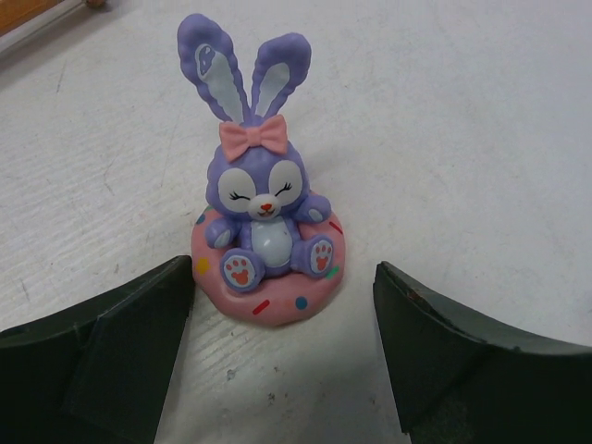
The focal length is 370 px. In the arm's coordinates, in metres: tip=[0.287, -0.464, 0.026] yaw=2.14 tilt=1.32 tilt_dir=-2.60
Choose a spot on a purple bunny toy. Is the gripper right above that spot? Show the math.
Purple bunny toy: at (257, 179)
Where the gripper would land: (281, 268)
Error right in the image ≈ -0.011 m
Error up in the image ≈ 0.016 m
Image right, in the arm's axes = (cos(yaw), sin(yaw)) = (cos(2.14), sin(2.14)) = (-0.539, 0.842)
Image up, in the arm's axes = (-sin(yaw), cos(yaw)) = (-0.842, -0.539)
Move = error right × image right + error up × image up = -0.011 × (-0.539, 0.842) + 0.016 × (-0.842, -0.539) = (-0.008, -0.018) m
Goal = tip + move = (0.287, -0.464) + (-0.008, -0.018) = (0.279, -0.482) m
Length of the move = √((-0.008)² + (-0.018)²) = 0.01970 m
Lined up (within 0.02 m)? 0.01970 < 0.02, so yes
